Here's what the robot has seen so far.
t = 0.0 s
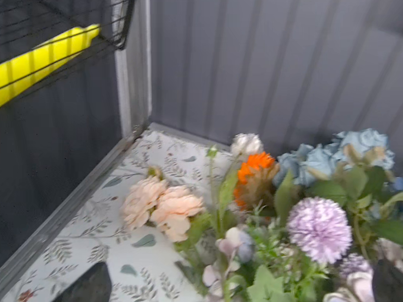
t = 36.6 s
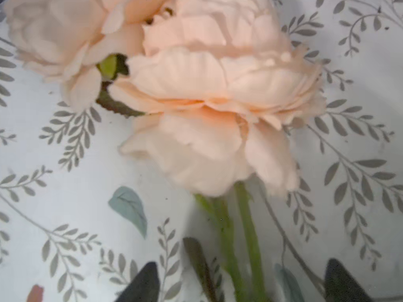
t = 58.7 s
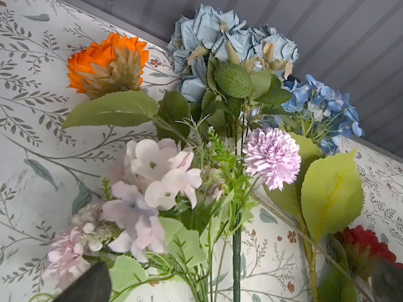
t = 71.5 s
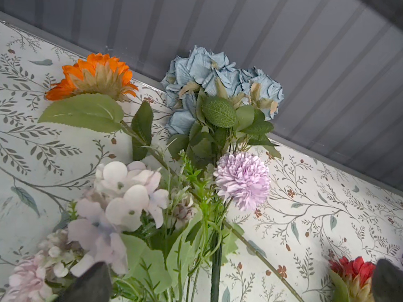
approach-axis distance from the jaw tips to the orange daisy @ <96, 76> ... 26.3 cm
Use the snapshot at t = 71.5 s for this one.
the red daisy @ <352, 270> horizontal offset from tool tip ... right: 15.4 cm
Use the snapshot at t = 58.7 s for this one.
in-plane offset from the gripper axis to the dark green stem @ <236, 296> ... left: 0.2 cm / down: 17.3 cm
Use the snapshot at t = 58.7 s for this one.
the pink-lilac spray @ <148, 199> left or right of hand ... left
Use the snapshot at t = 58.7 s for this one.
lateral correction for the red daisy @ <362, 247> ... right: 17.7 cm
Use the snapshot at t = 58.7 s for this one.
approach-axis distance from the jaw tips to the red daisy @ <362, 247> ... 19.8 cm
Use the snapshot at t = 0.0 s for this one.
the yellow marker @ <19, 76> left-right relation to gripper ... left
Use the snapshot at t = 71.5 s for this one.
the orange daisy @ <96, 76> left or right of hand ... left
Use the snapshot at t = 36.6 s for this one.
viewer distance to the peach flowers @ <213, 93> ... 7.8 cm
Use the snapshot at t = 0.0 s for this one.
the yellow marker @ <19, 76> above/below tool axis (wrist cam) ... up: 4.6 cm
